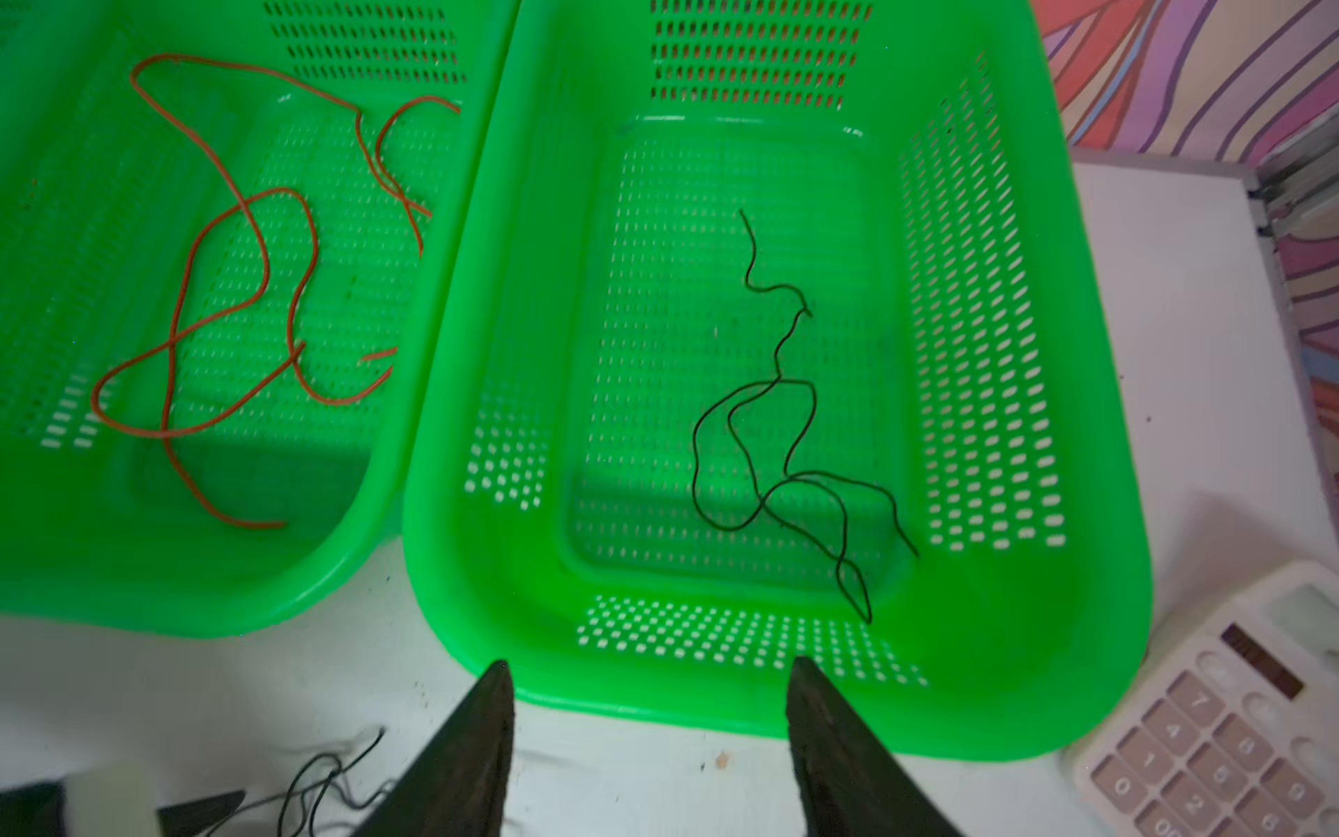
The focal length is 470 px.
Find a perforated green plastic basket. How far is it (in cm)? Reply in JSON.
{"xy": [867, 123], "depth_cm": 31.2}
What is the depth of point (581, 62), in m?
0.294
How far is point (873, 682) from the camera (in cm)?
16.1
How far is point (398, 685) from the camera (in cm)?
24.8
